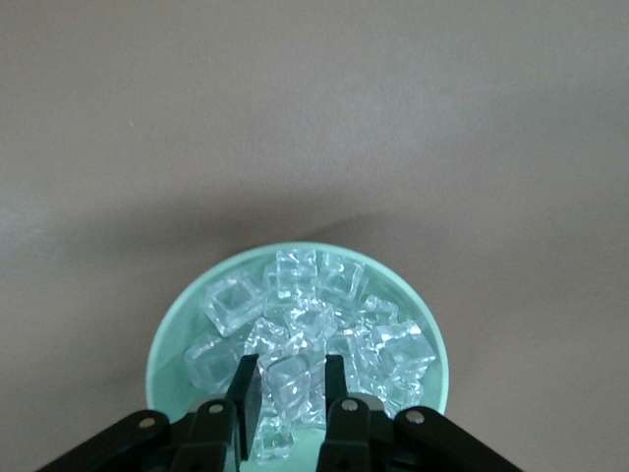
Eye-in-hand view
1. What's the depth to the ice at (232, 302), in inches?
That's 7.2 inches.
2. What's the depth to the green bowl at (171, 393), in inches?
That's 7.0 inches.
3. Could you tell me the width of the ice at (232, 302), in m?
It's about 0.029 metres across.
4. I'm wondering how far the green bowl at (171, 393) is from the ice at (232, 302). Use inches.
They're about 2.0 inches apart.
